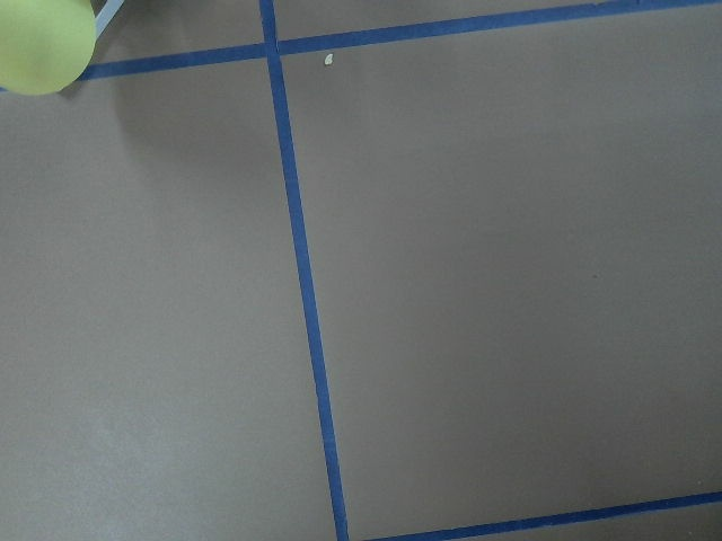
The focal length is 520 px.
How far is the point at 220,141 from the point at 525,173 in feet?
0.745

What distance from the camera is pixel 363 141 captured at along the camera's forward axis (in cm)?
38.7

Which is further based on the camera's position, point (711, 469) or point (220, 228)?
point (711, 469)

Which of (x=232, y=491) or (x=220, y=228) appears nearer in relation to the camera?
(x=220, y=228)

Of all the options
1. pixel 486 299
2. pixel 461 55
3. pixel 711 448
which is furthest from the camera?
pixel 711 448

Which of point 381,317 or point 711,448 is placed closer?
point 381,317

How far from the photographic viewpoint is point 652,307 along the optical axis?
0.414 meters

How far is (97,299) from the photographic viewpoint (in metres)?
0.400

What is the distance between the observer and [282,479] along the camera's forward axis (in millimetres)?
429

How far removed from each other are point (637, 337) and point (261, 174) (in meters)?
0.321

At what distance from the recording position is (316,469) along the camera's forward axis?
1.404ft

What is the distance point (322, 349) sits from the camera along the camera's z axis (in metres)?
0.412

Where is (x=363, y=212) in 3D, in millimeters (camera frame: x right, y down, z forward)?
(2, -46, 396)

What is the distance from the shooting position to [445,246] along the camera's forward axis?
0.401m

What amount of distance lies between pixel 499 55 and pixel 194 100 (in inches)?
8.77

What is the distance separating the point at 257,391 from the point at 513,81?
30.5 cm

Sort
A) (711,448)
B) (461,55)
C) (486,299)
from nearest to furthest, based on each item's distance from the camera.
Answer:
(461,55)
(486,299)
(711,448)

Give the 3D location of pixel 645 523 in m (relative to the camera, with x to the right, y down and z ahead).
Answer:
(0.242, 0.213, 0.445)

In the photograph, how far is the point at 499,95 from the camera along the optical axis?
1.262 feet

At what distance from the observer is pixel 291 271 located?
1.316 ft

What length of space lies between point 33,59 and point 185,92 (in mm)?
123

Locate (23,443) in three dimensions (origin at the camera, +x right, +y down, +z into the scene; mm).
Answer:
(-271, 136, 418)

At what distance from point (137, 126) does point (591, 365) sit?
393 mm
